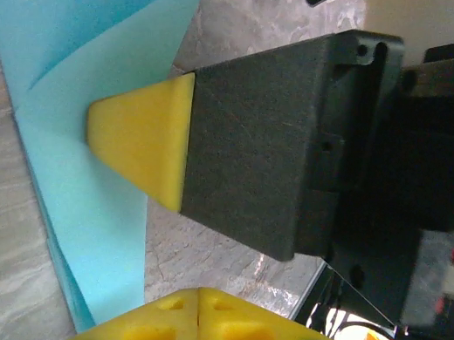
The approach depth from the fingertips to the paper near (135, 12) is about 2.3 inches.
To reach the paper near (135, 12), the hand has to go left.
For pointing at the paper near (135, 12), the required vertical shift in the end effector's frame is up.
